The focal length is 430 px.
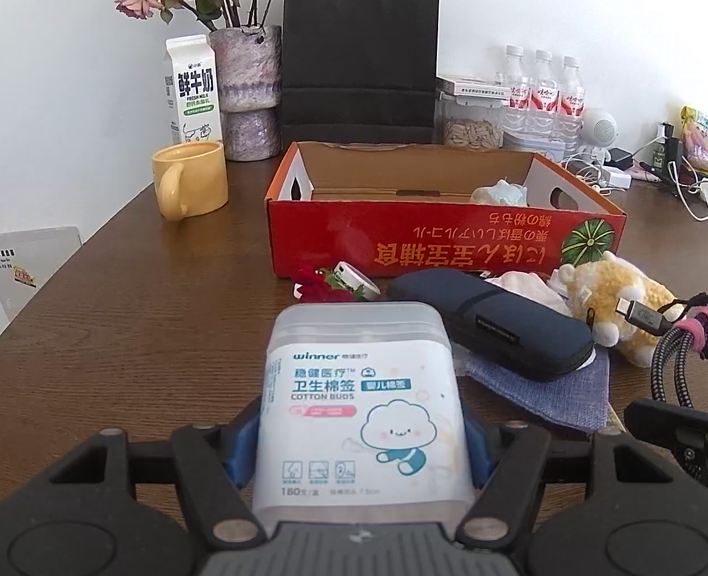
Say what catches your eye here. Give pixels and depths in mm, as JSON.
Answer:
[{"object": "yellow plush toy", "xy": [616, 291], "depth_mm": 239}, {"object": "yellow mug", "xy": [190, 179], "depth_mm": 475}, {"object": "brown table", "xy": [135, 331], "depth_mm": 309}, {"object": "blue cloth", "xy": [547, 387], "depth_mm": 229}, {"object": "red flower", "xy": [319, 287], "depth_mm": 288}, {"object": "dark blue case", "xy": [489, 319], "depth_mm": 235}]

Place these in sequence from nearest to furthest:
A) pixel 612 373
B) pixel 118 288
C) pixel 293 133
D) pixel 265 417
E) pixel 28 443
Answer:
1. pixel 265 417
2. pixel 28 443
3. pixel 612 373
4. pixel 118 288
5. pixel 293 133

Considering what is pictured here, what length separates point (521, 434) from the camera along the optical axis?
9.3 centimetres

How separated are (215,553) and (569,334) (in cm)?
22.4

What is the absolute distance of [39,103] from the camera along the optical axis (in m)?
0.724

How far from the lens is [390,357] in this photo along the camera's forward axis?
129mm

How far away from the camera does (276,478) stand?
102 millimetres

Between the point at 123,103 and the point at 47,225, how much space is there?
40.4 cm

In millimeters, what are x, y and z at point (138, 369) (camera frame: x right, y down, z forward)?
(-153, 56, 273)

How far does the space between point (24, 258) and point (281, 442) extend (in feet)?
3.992

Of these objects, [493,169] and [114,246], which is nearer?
[114,246]

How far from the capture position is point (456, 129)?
0.675 meters

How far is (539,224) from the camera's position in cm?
34.2

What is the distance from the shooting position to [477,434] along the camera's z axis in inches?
4.25

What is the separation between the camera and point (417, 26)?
1.935ft

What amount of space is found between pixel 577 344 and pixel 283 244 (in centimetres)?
23.6

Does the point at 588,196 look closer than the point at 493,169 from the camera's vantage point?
Yes

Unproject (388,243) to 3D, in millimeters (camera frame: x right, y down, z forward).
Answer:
(28, -37, 350)
